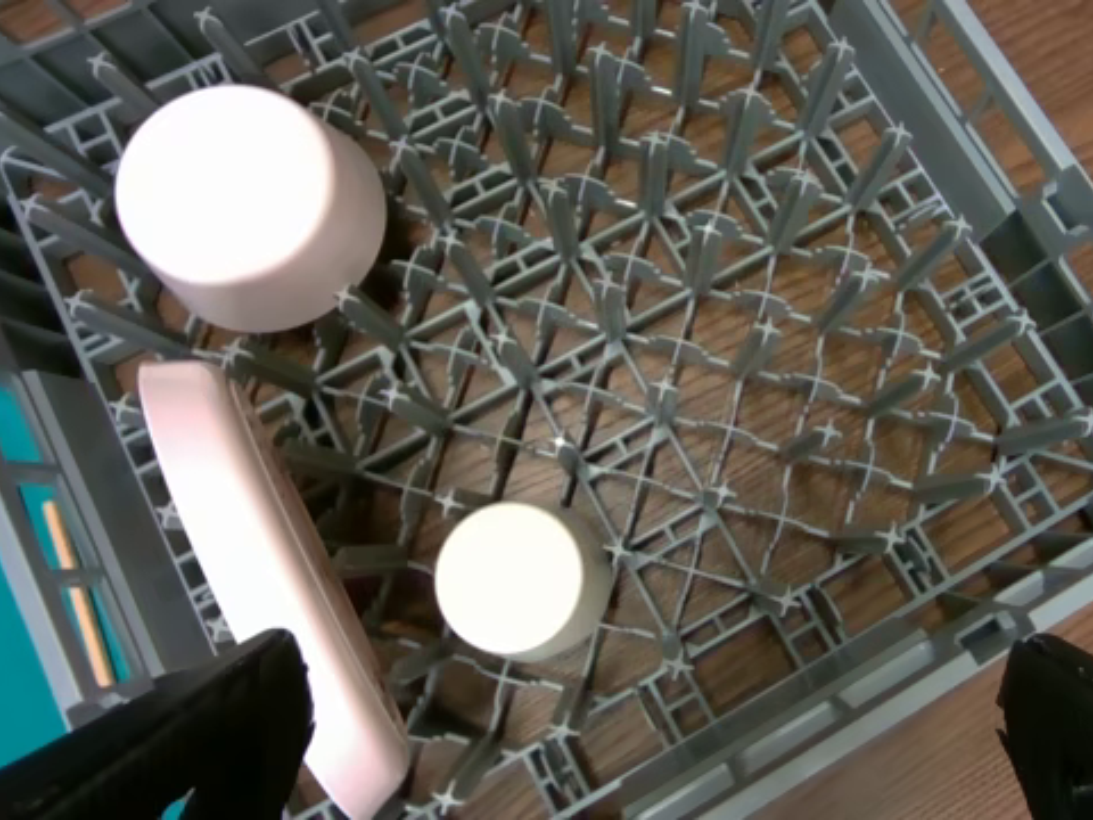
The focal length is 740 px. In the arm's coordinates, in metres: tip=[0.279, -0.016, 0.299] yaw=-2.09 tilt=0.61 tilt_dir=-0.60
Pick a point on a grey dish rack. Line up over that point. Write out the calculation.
Grey dish rack: pixel (625, 349)
Spot straight below the gripper: (630, 572)
Gap right in the picture: about -0.004 m
Gap up in the picture: about 0.120 m
Picture right, in the arm's axes = (cos(yaw), sin(yaw)) = (cos(-2.09), sin(-2.09)) = (-0.496, -0.868)
Picture up, in the arm's axes = (-sin(yaw), cos(yaw)) = (0.868, -0.496)
Move = gap right * picture right + gap up * picture up = -0.004 * (-0.496, -0.868) + 0.120 * (0.868, -0.496) = (0.106, -0.056) m
New position = tip + move = (0.279, -0.016) + (0.106, -0.056) = (0.385, -0.072) m
Length of the move = sqrt(0.106^2 + (-0.056)^2) = 0.120 m
Already lined up (within 0.02 m)? 0.120 >= 0.02, so no
